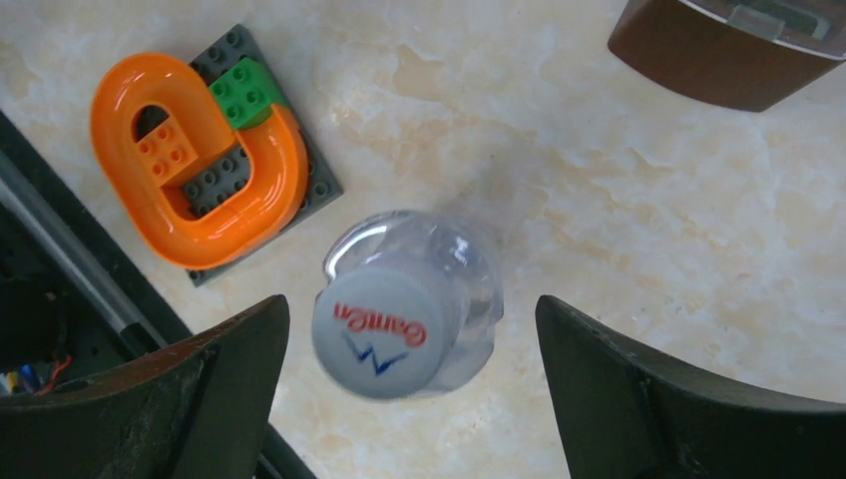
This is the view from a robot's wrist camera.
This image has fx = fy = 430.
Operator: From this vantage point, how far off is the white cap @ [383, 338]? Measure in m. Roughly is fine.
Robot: 0.09 metres
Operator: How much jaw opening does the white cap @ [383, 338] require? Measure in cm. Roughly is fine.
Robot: 3 centimetres
